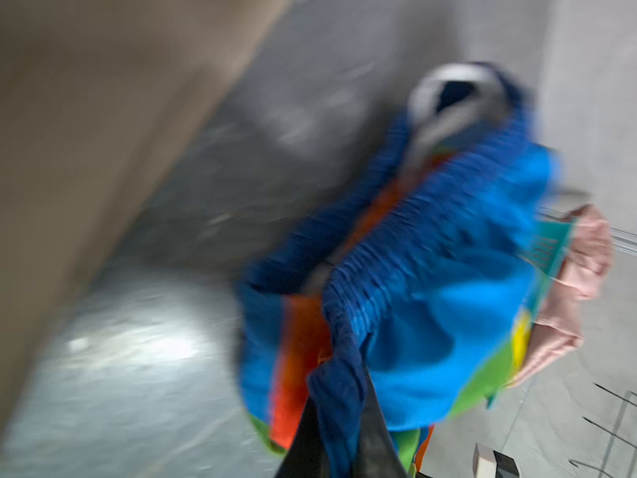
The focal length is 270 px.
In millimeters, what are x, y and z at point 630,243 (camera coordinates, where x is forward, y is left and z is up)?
(595, -774, -13)

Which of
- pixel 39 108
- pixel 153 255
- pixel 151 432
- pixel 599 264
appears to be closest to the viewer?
pixel 39 108

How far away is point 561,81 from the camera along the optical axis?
0.349 meters

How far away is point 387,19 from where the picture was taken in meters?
0.110

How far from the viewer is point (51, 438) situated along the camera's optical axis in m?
0.083

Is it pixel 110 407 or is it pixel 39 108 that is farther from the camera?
pixel 110 407

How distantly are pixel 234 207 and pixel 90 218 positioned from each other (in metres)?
0.036

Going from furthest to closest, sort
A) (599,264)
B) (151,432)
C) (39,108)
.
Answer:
(599,264) > (151,432) > (39,108)

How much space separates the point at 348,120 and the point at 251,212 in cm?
5.7

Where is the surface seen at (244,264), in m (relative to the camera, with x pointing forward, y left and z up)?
(0.106, 0.028, -0.009)

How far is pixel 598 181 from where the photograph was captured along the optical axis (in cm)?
48.6

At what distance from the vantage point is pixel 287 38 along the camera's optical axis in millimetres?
84

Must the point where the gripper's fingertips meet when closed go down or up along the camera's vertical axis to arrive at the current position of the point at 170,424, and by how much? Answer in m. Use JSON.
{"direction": "down", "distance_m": 0.018}

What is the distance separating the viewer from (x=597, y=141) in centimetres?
40.8

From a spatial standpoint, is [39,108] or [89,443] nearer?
[39,108]

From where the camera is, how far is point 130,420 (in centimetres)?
9.7

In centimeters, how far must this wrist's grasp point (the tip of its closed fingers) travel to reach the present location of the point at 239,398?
6.2

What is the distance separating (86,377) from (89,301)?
0.023 metres

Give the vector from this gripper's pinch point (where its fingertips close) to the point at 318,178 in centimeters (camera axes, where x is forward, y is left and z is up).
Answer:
(2.0, 0.7, 7.2)

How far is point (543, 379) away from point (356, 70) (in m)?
0.877

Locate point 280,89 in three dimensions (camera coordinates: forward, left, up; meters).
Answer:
(0.089, 0.012, 0.047)

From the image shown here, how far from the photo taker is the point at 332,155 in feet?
0.383

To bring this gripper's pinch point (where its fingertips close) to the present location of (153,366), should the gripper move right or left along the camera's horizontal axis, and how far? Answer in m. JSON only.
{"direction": "left", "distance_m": 0.062}

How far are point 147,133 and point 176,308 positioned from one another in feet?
0.170

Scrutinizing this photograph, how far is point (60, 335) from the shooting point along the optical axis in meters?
0.074

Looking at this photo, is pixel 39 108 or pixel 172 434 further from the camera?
pixel 172 434

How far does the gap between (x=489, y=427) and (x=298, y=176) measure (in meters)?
0.893
